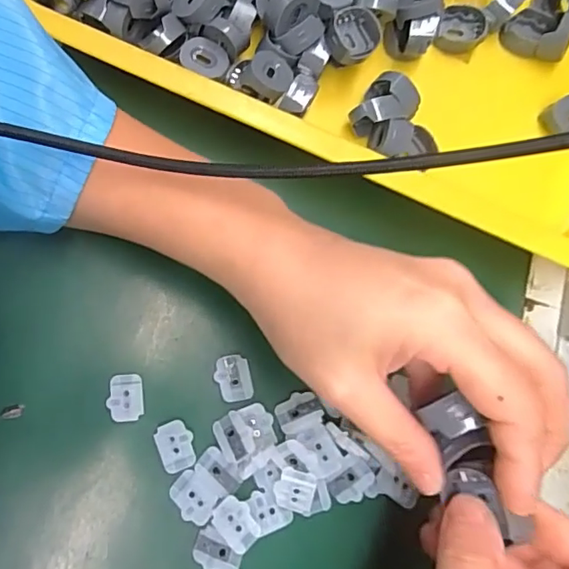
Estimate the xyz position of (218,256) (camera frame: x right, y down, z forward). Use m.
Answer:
(-0.030, -0.013, 0.219)

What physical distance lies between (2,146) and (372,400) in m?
0.18

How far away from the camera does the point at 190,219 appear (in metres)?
0.22

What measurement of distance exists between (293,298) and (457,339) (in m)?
0.06

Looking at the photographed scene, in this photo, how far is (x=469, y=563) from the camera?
206 millimetres

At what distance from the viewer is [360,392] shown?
213mm

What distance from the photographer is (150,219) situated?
219mm

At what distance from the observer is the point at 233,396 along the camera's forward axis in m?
0.27

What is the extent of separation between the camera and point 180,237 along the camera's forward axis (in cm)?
22.0

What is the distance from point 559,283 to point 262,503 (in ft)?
0.65

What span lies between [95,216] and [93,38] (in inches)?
4.07

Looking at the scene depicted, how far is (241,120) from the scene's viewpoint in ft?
0.87

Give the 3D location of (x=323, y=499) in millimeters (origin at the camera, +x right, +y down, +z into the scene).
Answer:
(12, 98, 271)

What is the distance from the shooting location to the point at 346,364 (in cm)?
20.9

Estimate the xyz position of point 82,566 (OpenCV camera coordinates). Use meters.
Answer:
(-0.094, 0.126, 0.240)

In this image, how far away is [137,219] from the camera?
22.1 cm
